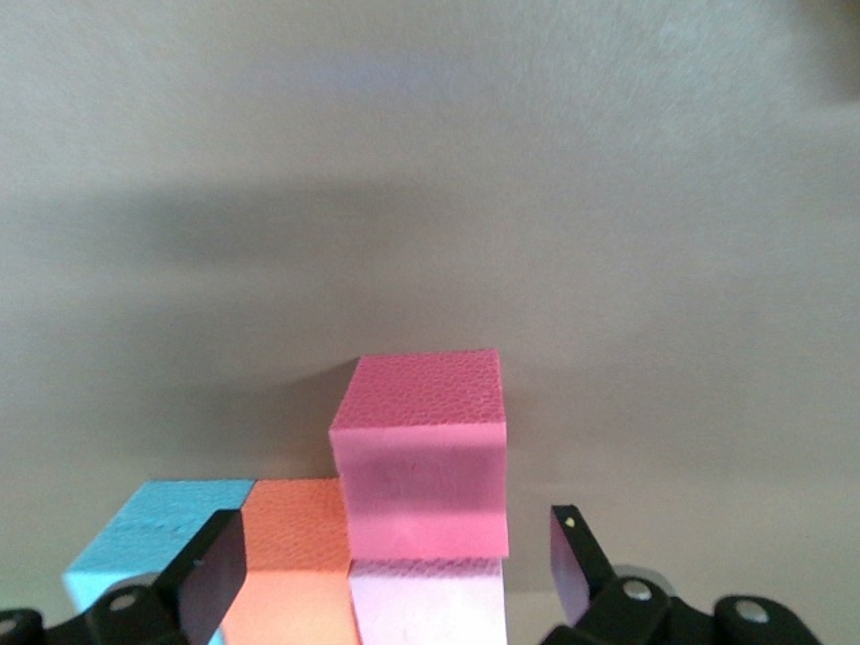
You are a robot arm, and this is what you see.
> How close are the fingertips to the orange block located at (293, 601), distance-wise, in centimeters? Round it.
roughly 8 cm
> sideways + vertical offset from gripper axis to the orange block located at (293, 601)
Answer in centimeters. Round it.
left: 5 cm, then down: 6 cm
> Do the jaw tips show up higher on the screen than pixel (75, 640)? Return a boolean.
true
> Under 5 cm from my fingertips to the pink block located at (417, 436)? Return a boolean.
true
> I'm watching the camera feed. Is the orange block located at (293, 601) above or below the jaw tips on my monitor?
below
